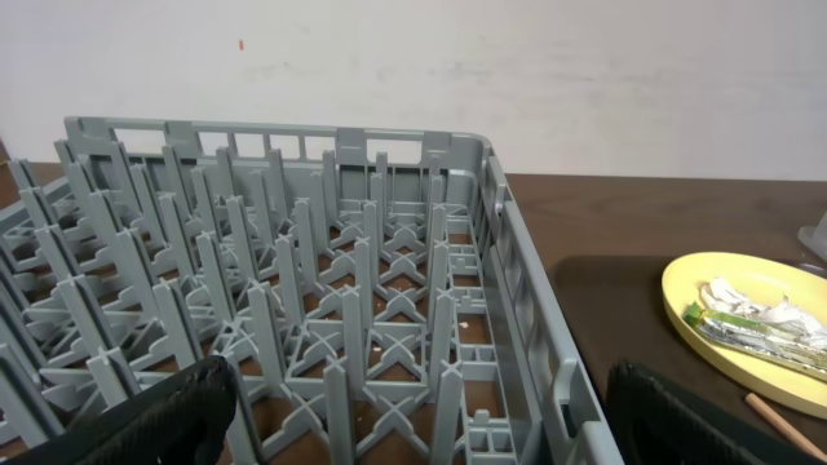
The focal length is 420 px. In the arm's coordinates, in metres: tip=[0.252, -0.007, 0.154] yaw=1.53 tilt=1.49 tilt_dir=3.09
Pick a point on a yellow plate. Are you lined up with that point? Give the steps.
Yellow plate: at (763, 278)
Going straight down, the gripper lands: below the image
Offset right in the image: about 0.340 m
Offset up in the image: about 0.255 m
Image right, in the arm's axes = (cos(yaw), sin(yaw)) = (cos(1.53), sin(1.53)) = (0.041, 0.999)
Image up, in the arm's axes = (-sin(yaw), cos(yaw)) = (-0.999, 0.041)
Move = offset right * image right + offset up * image up = 0.340 * (0.041, 0.999) + 0.255 * (-0.999, 0.041) = (-0.241, 0.350) m
Goal = tip + move = (0.252, -0.007) + (-0.241, 0.350) = (0.011, 0.343) m
Distance to move = sqrt((-0.241)^2 + 0.350^2) = 0.425 m
Lined up (within 0.02 m)? 0.425 >= 0.02, so no
